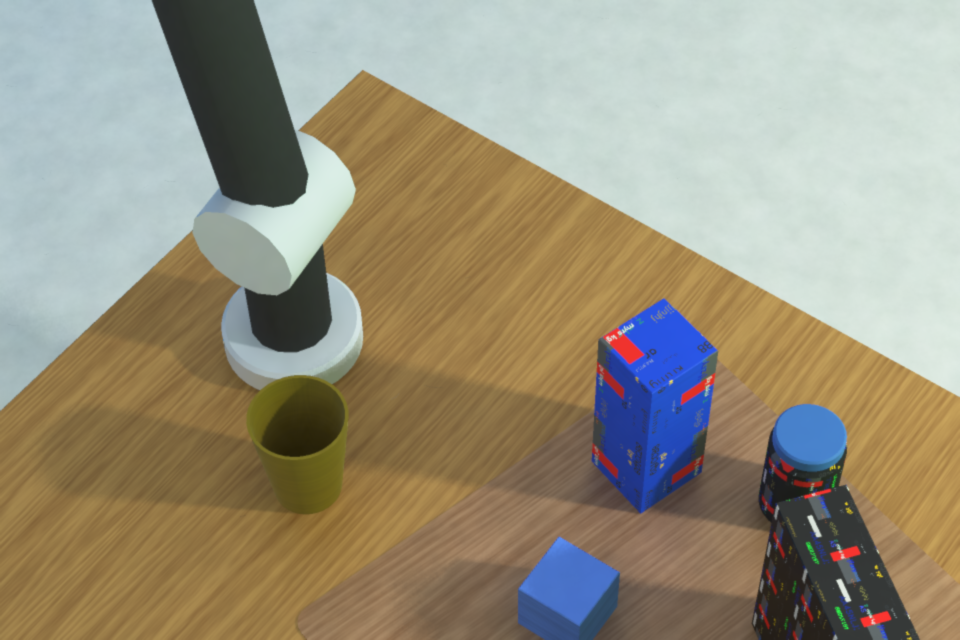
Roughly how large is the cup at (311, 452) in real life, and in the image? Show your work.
Real size ~ 12.7 cm
Edge pixels: (280, 378), (333, 502)
Size in the image = sqrt((333 - 280)**2 + (502 - 378)**2) = 135 px
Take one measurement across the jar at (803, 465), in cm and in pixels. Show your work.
Real size ~ 6.7 cm
Edge pixels: (765, 458), (841, 472)
Size in the image = sqrt((841 - 765)**2 + (472 - 458)**2) = 77 px
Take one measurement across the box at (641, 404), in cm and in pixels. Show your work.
Real size ~ 10.0 cm
Edge pixels: (595, 402), (709, 409)
Size in the image = sqrt((709 - 595)**2 + (409 - 402)**2) = 114 px
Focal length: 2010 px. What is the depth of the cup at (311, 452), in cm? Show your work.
Distance from the camera = focal length * real size / size in the image = 2010 * 12.7 / 135 = 189.1 cm
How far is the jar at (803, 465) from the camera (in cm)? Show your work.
Distance from the camera = focal length * real size / size in the image = 2010 * 6.7 / 77 = 174.9 cm
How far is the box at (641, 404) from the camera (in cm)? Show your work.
Distance from the camera = focal length * real size / size in the image = 2010 * 10.0 / 114 = 176.3 cm
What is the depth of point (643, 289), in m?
1.986
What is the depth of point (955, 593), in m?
1.776
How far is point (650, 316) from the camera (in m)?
1.722
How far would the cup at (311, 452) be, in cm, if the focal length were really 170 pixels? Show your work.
Distance from the camera = focal length * real size / size in the image = 170 * 12.7 / 135 = 16.0 cm
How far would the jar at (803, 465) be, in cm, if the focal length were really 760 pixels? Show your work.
Distance from the camera = focal length * real size / size in the image = 760 * 6.7 / 77 = 66.1 cm
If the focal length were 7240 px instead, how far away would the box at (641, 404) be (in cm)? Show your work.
Distance from the camera = focal length * real size / size in the image = 7240 * 10.0 / 114 = 635.1 cm
